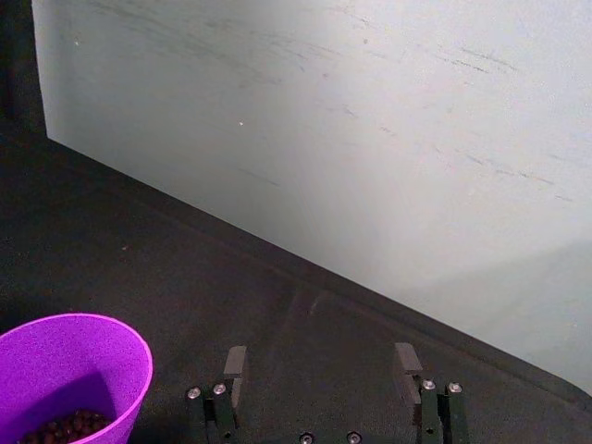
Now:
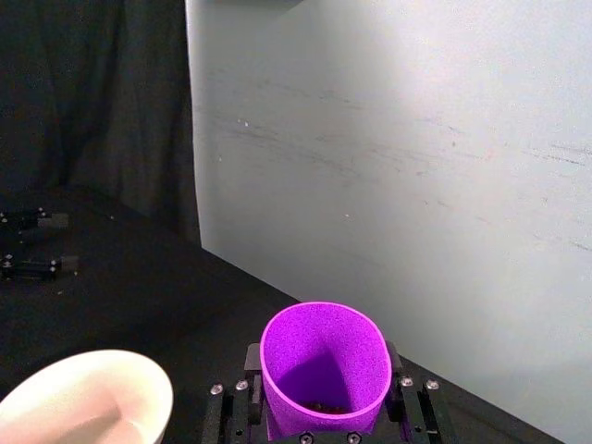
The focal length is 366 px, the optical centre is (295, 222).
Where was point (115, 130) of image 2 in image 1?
out of view
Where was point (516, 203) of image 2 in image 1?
[421, 113]
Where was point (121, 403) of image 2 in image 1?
out of view
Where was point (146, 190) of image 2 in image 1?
out of view
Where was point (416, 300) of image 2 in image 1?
[312, 221]
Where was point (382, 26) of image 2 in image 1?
out of view
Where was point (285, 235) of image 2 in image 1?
[164, 148]
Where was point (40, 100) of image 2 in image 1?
out of view
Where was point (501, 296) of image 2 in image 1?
[397, 214]
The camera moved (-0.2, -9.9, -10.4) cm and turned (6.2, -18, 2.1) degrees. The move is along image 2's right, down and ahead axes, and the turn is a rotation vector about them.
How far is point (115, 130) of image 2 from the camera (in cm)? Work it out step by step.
Match in image 1: out of view, so can't triangulate
Estimated depth: about 91.7 cm
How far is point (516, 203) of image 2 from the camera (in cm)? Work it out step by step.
Match in image 1: (421, 113)
Lens distortion: small
With the camera's turn undone = (421, 113) rotated by (-6.2, 18, -2.1) degrees = (560, 132)
Disparity in y = 132 - 203 = -71 px
Pixels from centre = 132 - 222 = -90 px
Depth = (focal length * move down - pixels from centre * move ahead) / disparity = (366 * (-9.9) - (-90) * (-10.4)) / (-71) = (-3623.4 - 936) / (-71) = -4559.4 / (-71) = 64.2 cm
